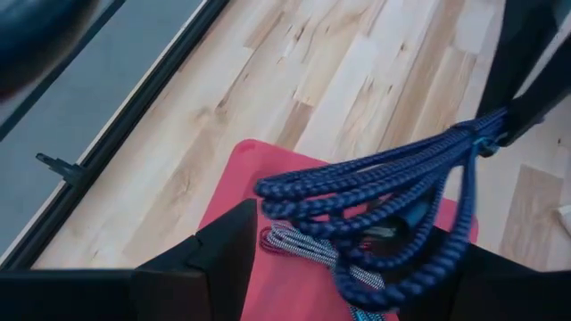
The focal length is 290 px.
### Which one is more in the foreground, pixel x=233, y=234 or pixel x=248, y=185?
pixel x=233, y=234

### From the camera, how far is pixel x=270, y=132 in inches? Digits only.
15.7

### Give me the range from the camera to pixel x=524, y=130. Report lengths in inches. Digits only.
4.8

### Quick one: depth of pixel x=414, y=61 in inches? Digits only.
16.6

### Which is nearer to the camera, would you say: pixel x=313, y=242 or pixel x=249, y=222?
pixel x=249, y=222

